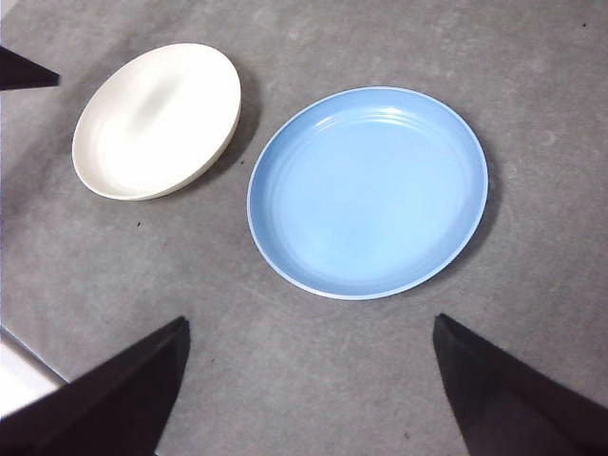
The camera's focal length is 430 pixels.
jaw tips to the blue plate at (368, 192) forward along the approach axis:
10.1 inches
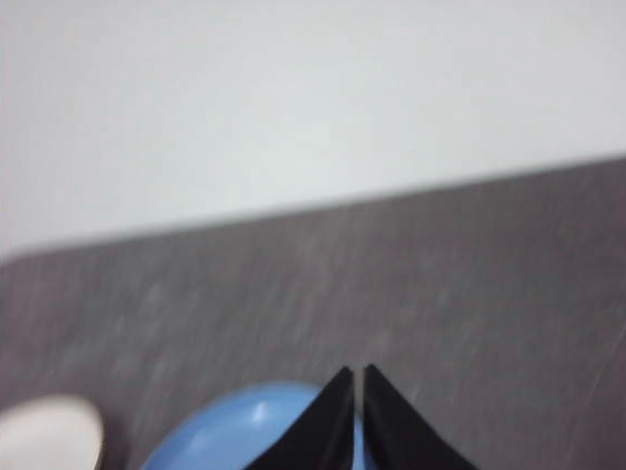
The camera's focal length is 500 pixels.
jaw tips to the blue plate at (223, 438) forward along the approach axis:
10.0 inches
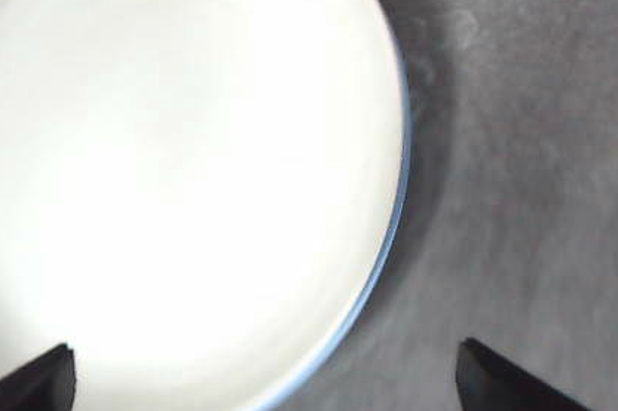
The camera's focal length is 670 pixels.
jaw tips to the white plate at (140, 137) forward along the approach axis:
5.9 inches
